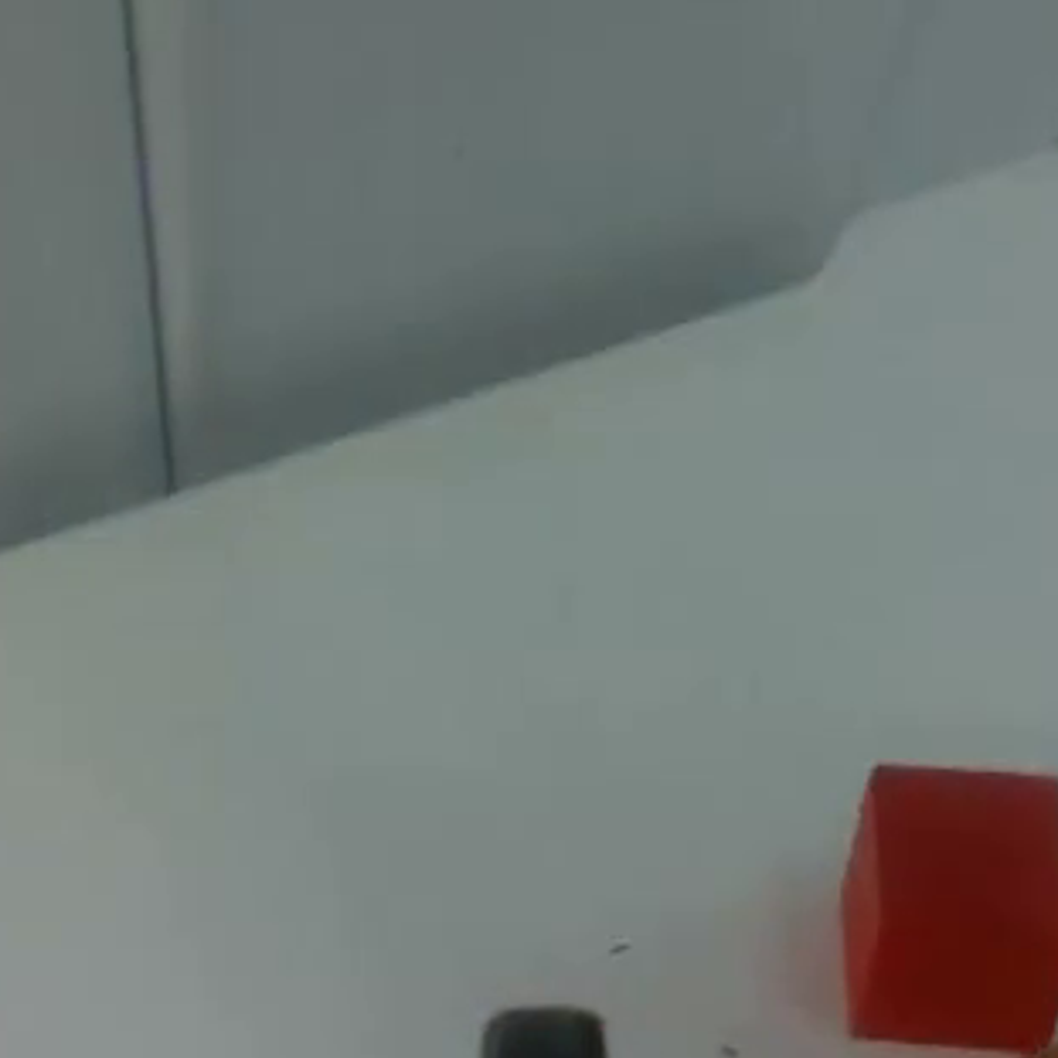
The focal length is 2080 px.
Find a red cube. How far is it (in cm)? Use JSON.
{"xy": [964, 903], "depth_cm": 49.7}
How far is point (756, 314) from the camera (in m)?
0.780
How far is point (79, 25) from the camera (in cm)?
59.5
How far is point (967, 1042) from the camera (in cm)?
51.0
